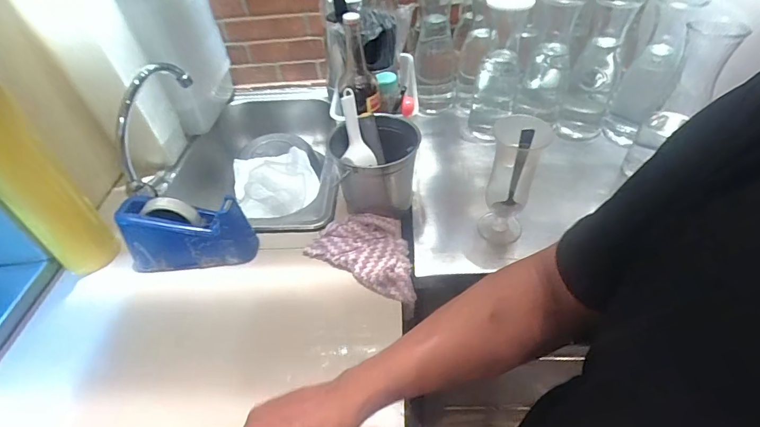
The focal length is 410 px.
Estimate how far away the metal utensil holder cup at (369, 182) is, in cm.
73.1
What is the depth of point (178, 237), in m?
0.631
